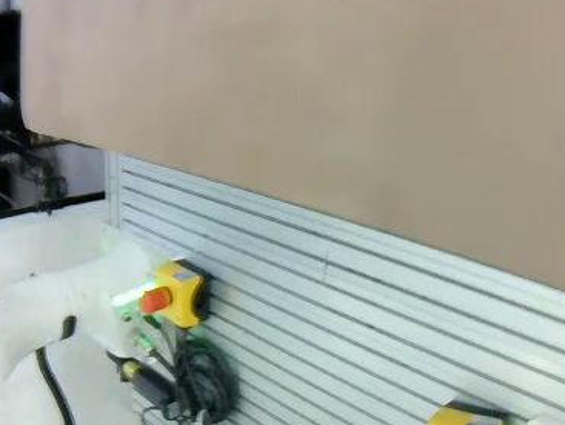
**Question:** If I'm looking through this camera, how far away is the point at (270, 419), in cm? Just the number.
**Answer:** 81.3

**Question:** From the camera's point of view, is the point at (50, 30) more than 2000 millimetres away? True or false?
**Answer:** False.

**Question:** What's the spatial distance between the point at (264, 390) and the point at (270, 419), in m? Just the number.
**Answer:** 0.050

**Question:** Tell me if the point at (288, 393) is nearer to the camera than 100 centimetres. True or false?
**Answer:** True.

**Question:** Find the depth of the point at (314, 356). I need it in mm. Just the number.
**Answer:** 724

